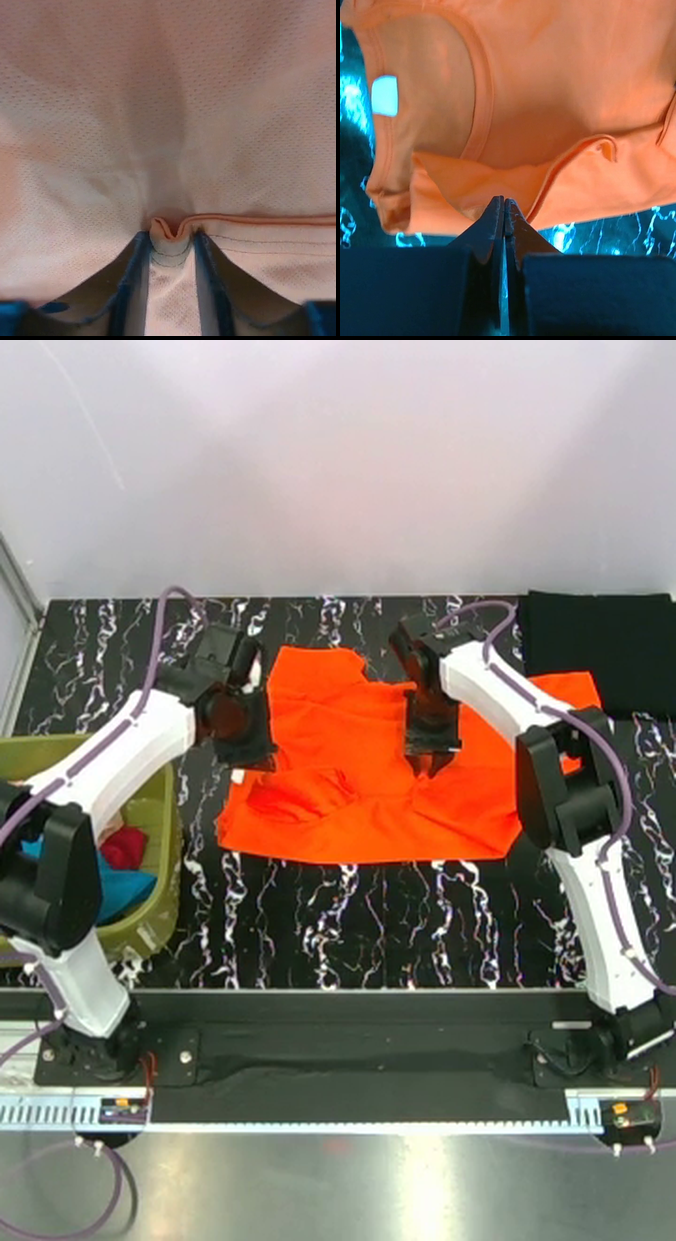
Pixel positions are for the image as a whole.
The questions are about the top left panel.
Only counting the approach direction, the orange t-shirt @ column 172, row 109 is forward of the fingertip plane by 0.5 in.
